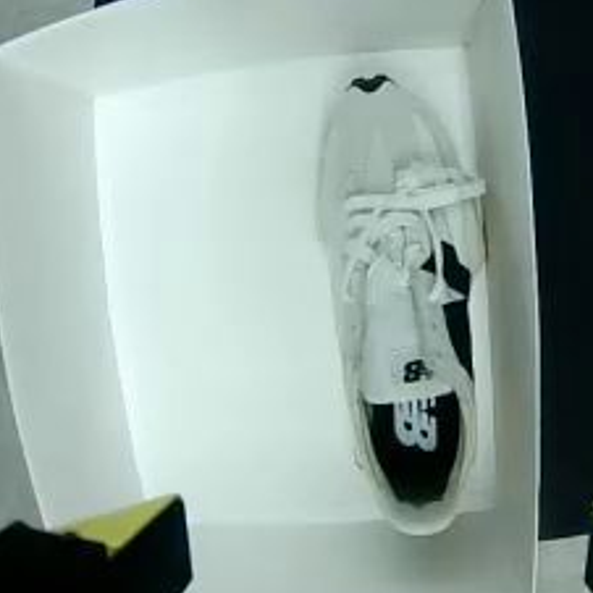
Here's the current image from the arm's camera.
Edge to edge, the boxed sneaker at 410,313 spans 8.4 cm.
